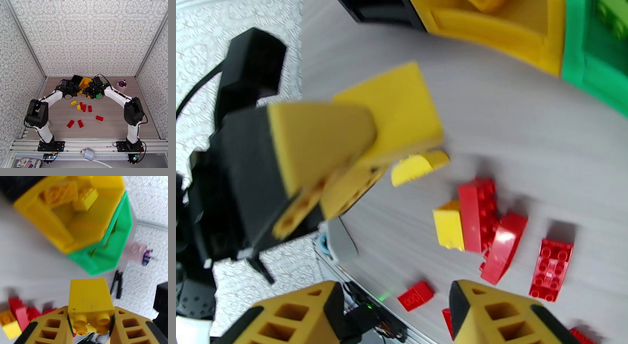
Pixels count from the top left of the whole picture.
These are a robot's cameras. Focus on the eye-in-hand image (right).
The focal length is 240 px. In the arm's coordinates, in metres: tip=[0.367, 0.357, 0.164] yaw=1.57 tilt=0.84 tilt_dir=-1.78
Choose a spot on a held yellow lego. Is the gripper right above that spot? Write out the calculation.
Held yellow lego: pixel (402, 114)
Going straight down, the gripper lands at: (528, 193)
Gap right in the image ≈ -0.016 m
Gap up in the image ≈ 0.069 m
Image right, in the arm's axes = (cos(yaw), sin(yaw)) = (cos(1.57), sin(1.57)) = (0.001, 1.000)
Image up, in the arm's axes = (-sin(yaw), cos(yaw)) = (-1.000, 0.001)
Move = gap right * image right + gap up * image up = -0.016 * (0.001, 1.000) + 0.069 * (-1.000, 0.001) = (-0.069, -0.016) m
Target = tip + move = (0.367, 0.357) + (-0.069, -0.016) = (0.298, 0.341) m
Length of the move = sqrt((-0.069)^2 + (-0.016)^2) = 0.071 m
Lined up (within 0.02 m)? 0.071 >= 0.02, so no
